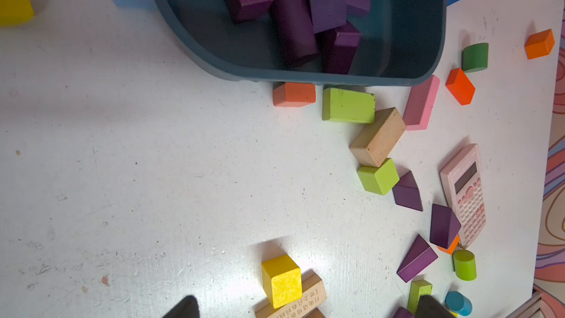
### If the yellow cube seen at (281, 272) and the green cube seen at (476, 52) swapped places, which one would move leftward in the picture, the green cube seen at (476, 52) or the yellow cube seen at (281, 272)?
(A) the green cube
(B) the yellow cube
A

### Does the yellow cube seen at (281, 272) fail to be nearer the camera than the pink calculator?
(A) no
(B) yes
A

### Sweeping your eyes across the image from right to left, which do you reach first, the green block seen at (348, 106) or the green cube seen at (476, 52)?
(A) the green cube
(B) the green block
A

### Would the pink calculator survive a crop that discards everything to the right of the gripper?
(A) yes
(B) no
B

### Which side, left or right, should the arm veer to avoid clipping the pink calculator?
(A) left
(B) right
A

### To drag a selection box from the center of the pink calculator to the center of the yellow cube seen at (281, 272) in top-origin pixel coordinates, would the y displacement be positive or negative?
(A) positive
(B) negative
A

